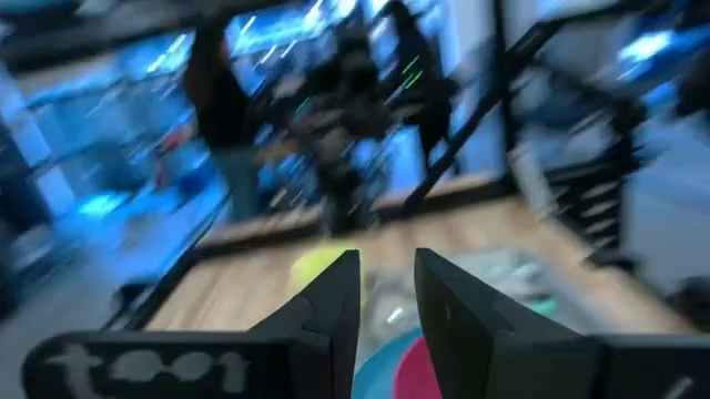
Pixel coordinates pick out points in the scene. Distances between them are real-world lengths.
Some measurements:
The direct distance between pixel (x=114, y=200) and pixel (x=521, y=234) works out to four hundred forty-one centimetres.
Relative to the camera, pixel (x=392, y=241) sits at a depth of seventy-two centimetres.
The camera is separated from pixel (x=521, y=234) by sixty-three centimetres.
From the viewpoint of this photo, pixel (x=584, y=302) is forty-one centimetres away.
The z-distance from the camera to pixel (x=134, y=255) is three hundred forty-three centimetres.
The distance between the lens and pixel (x=43, y=191) is three hundred fifty-three centimetres.
The camera sees pixel (x=39, y=229) at a depth of three hundred forty-nine centimetres.
Measured in 3D, the distance from pixel (x=584, y=302) to pixel (x=43, y=191) is four hundred sixty centimetres.
